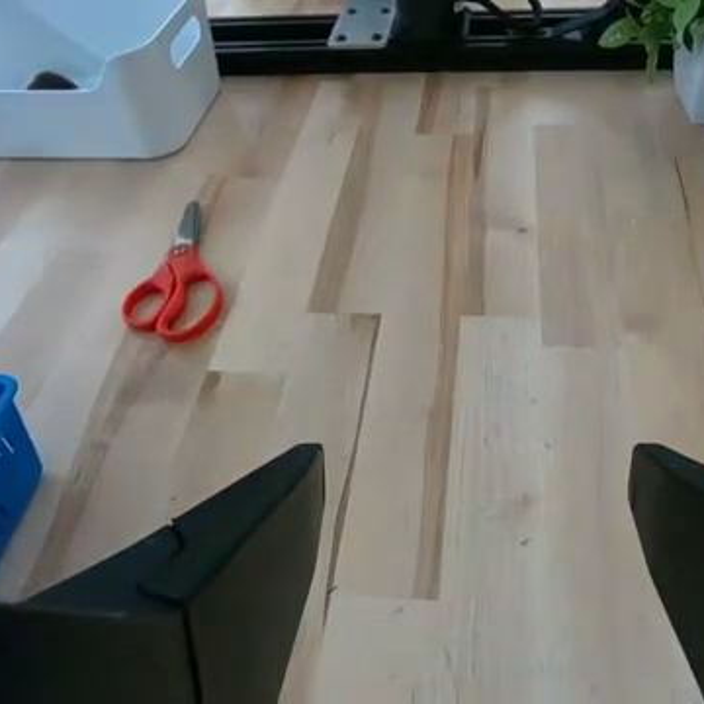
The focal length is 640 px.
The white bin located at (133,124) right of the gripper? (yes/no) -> No.
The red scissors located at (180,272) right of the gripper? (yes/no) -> No.
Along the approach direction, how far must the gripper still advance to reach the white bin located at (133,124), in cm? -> 37.6
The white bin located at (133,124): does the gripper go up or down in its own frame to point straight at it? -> up
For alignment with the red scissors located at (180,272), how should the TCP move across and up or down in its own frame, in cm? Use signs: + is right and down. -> -15.6, 2.5
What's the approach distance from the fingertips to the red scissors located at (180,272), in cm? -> 27.4
